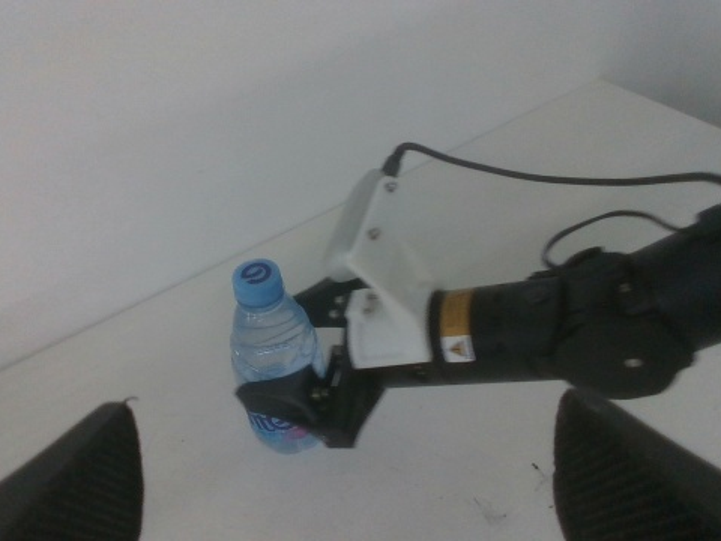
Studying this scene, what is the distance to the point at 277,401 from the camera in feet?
1.410

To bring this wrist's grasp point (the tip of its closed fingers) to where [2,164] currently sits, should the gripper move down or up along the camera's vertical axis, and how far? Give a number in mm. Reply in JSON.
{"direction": "up", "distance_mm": 113}

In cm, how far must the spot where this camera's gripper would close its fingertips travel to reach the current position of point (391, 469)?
39.0

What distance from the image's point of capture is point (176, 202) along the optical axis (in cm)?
63.0

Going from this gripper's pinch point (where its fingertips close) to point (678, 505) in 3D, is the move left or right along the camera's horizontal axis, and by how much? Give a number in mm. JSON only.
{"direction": "right", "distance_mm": 40}

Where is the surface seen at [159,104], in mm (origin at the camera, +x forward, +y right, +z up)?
(571, -170, 141)

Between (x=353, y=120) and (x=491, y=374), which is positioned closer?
(x=491, y=374)

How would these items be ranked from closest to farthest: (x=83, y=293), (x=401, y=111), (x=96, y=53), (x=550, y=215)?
(x=96, y=53), (x=83, y=293), (x=550, y=215), (x=401, y=111)

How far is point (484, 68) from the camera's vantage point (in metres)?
0.779

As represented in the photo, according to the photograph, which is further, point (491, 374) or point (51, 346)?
point (51, 346)

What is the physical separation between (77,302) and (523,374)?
1.417ft

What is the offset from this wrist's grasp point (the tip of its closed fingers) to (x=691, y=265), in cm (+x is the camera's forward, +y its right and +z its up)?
(19.1, 14.8, 3.3)

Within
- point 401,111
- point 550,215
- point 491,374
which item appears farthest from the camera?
point 401,111

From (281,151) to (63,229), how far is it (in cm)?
21.9

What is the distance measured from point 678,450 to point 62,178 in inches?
21.56

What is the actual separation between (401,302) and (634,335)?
115 millimetres

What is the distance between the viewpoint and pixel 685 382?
0.524 m

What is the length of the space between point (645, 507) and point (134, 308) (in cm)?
61.3

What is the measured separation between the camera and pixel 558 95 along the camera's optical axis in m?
0.881

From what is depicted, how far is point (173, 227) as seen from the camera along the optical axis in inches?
25.27

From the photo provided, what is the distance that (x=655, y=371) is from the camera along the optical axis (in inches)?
13.03

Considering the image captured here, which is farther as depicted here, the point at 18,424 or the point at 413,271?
the point at 18,424

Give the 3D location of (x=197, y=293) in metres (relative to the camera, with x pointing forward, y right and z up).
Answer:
(0.656, -0.159, -0.023)

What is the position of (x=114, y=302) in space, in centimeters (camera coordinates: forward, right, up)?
(64.4, -23.6, -3.1)

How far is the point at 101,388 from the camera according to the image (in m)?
0.577

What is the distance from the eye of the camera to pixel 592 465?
0.106 metres
